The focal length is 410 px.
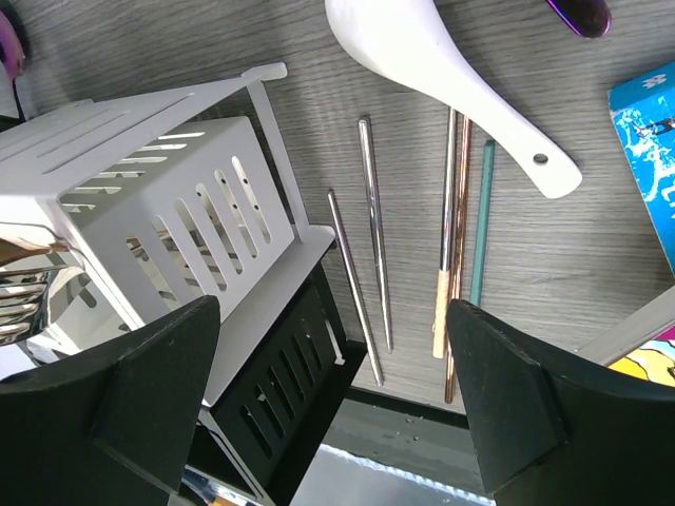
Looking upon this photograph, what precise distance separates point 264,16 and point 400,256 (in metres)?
0.15

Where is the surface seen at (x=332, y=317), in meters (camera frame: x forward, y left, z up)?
(0.308, 0.005, -0.049)

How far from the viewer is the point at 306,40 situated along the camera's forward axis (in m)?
0.19

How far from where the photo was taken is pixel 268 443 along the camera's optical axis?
0.24 metres

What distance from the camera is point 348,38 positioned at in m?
0.17

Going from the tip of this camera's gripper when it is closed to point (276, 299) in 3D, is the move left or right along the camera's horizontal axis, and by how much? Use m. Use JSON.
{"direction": "left", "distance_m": 0.031}

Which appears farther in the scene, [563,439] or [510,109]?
[510,109]

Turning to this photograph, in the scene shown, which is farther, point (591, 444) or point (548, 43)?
point (548, 43)

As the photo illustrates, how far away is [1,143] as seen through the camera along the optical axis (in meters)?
0.22

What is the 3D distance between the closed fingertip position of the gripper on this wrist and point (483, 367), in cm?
5.8

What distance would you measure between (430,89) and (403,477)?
1.355 feet

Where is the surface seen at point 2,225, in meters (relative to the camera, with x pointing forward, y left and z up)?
(0.143, 0.118, 0.010)

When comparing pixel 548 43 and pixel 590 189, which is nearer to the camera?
pixel 548 43

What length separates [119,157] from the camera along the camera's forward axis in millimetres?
135

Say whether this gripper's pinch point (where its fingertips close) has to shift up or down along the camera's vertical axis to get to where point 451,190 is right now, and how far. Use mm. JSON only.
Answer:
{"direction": "up", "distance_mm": 49}

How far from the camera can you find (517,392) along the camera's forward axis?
91 millimetres

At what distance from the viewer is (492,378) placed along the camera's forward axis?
0.10 metres

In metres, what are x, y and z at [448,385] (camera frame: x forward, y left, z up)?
(0.301, -0.080, -0.097)

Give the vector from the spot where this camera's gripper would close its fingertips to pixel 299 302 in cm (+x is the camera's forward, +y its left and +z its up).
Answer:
(10.5, 2.2, -1.2)

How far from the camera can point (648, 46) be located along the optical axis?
0.462 ft

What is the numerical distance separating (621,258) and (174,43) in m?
0.26

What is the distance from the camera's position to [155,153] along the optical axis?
18.7 cm

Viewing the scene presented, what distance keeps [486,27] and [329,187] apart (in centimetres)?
11.5

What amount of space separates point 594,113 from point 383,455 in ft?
1.26

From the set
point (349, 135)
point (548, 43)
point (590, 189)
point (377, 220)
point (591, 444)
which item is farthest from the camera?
point (377, 220)

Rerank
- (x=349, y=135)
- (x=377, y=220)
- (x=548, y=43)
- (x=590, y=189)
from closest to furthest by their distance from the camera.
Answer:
(x=548, y=43) < (x=590, y=189) < (x=349, y=135) < (x=377, y=220)

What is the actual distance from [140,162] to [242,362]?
0.10 m
